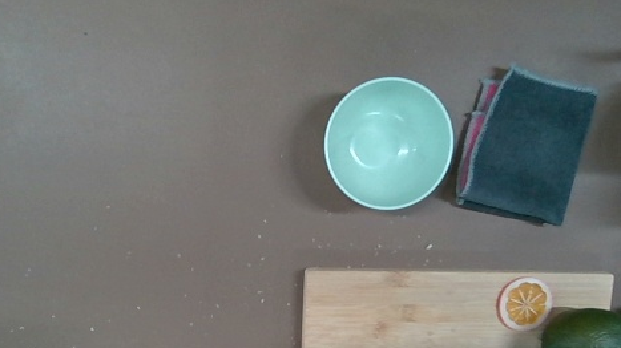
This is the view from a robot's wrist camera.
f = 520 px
Depth estimate for the pale green bowl seen at [387, 137], please. -> About 50.6 centimeters.
Teleop here, how wide is the pale green bowl seen at [387, 137] so I can set the jaws? -> My estimate is 11.7 centimeters.
